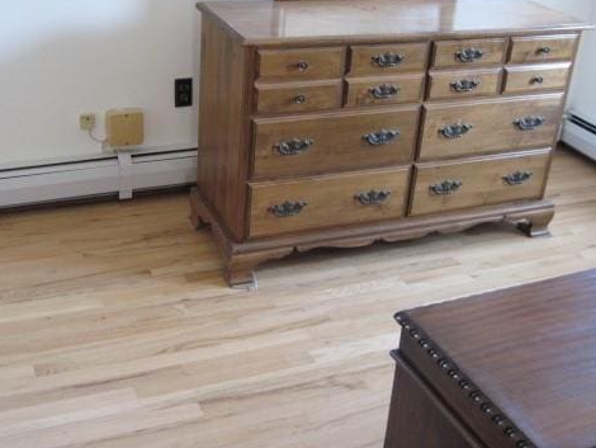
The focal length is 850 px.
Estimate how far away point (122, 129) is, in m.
3.07
